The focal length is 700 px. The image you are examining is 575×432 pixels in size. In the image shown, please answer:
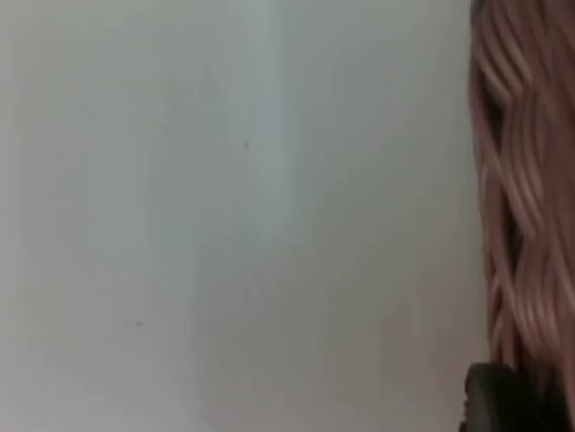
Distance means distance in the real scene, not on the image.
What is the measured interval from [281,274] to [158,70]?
1.94 inches

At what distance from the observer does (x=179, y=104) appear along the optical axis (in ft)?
0.48

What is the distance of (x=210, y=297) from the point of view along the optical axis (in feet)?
0.46

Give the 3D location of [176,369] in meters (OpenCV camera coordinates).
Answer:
(-0.022, 0.030, 0.137)

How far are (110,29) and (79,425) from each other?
0.260ft

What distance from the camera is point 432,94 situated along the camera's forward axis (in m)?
0.16

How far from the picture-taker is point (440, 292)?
150mm

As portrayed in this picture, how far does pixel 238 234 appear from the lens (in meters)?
0.14

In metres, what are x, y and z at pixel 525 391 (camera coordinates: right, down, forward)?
(0.043, 0.032, 0.128)

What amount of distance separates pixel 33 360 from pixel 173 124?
0.176 feet

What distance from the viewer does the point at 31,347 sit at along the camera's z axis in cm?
13.2

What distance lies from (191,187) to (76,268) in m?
0.03

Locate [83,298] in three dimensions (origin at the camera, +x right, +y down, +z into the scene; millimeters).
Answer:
(-39, 16, 135)

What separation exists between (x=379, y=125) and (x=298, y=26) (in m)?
0.03

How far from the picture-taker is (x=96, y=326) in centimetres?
13.5

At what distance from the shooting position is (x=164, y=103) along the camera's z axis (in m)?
0.14

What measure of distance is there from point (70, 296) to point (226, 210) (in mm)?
35

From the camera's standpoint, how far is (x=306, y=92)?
0.15 m
